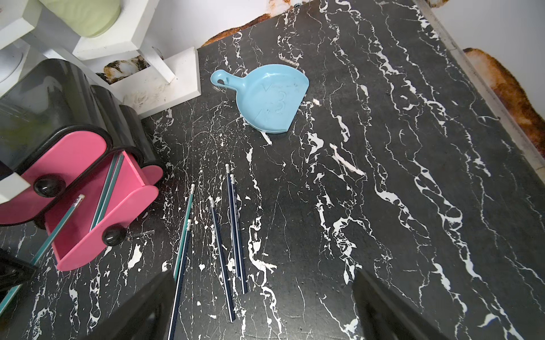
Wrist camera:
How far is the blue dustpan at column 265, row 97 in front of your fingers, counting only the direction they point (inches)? 14.3 in
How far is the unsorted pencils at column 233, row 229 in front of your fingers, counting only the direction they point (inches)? 7.4 in
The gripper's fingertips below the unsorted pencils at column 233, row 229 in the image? Yep
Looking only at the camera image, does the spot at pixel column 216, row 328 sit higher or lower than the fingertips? Lower
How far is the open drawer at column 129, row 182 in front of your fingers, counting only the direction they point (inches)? 8.6 in
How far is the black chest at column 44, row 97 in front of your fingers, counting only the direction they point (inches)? 9.0 in
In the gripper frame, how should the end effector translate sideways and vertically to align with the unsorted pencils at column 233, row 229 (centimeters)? Left 5.6 cm, down 13.9 cm
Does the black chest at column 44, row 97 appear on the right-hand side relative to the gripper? Nope
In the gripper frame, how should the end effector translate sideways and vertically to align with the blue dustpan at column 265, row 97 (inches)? Left 0.1 in, up 1.6 in
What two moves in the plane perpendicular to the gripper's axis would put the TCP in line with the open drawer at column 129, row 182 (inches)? Left 9.1 in, down 2.8 in
